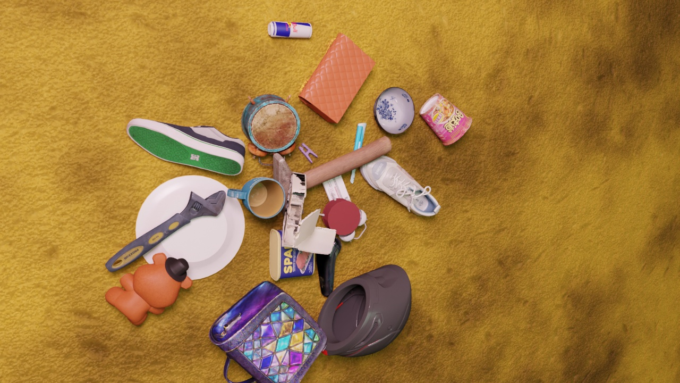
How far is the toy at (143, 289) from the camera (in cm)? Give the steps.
Opposite edges: (121, 312), (185, 259)
Physical size across the line of sight ~ 16.8 cm
Size in the image = sqrt((185 - 121)**2 + (312 - 259)**2) = 83 px
Focal length ~ 490 px
Distance from the camera = focal length * physical size / size in the image = 490 * 16.8 / 83 = 99.2 cm
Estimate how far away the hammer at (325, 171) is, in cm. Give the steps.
Opposite edges: (272, 170), (390, 150)
Physical size across the line of sight ~ 27.6 cm
Size in the image = sqrt((390 - 272)**2 + (170 - 150)**2) = 120 px
Distance from the camera = focal length * physical size / size in the image = 490 * 27.6 / 120 = 112.7 cm
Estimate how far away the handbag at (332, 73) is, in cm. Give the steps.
Opposite edges: (358, 46), (315, 112)
Physical size across the line of sight ~ 18.1 cm
Size in the image = sqrt((358 - 315)**2 + (112 - 46)**2) = 79 px
Distance from the camera = focal length * physical size / size in the image = 490 * 18.1 / 79 = 112.3 cm
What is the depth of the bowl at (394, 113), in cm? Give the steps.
Opposite edges: (394, 86), (394, 133)
Physical size across the line of sight ~ 11.7 cm
Size in the image = 133 - 86 = 47 px
Distance from the camera = focal length * physical size / size in the image = 490 * 11.7 / 47 = 122.0 cm
